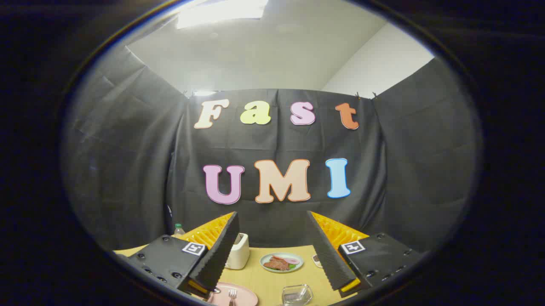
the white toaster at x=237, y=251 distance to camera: 414 millimetres.
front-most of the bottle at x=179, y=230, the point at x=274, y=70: The bottle at x=179, y=230.
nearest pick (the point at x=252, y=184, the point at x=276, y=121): The point at x=252, y=184.
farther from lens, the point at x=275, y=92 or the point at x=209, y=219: The point at x=275, y=92.
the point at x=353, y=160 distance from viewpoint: 879 millimetres.
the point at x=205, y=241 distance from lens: 76 millimetres.
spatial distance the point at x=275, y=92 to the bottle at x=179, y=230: 1368 millimetres.
